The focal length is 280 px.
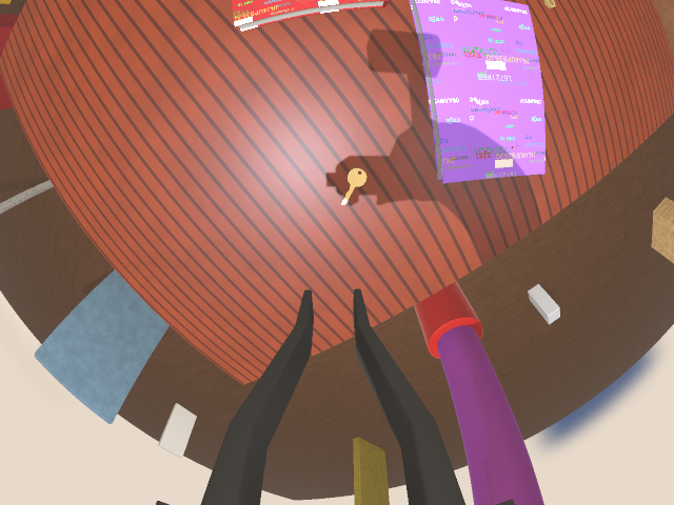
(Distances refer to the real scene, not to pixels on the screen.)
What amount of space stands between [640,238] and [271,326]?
259.8 cm

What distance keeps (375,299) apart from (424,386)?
1815 millimetres

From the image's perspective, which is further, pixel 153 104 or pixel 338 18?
pixel 153 104

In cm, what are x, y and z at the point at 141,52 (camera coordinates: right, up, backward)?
(-22.9, 23.5, -20.4)

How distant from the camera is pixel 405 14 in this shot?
0.20m

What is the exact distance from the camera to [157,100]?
0.24 metres

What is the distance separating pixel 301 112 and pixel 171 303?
33.4 cm

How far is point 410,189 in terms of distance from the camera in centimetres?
28.8

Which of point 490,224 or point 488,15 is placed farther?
point 490,224

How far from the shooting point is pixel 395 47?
0.714 ft

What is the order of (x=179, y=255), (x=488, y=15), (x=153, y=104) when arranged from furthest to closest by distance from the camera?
(x=179, y=255) > (x=153, y=104) > (x=488, y=15)

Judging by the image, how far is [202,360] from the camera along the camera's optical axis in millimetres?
1704

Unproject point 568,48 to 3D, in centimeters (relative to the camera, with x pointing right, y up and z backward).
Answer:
(28.8, 25.4, -18.8)

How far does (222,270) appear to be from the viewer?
1.114ft

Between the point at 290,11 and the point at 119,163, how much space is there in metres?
0.28

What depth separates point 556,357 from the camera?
1.74 m

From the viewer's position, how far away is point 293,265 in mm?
334
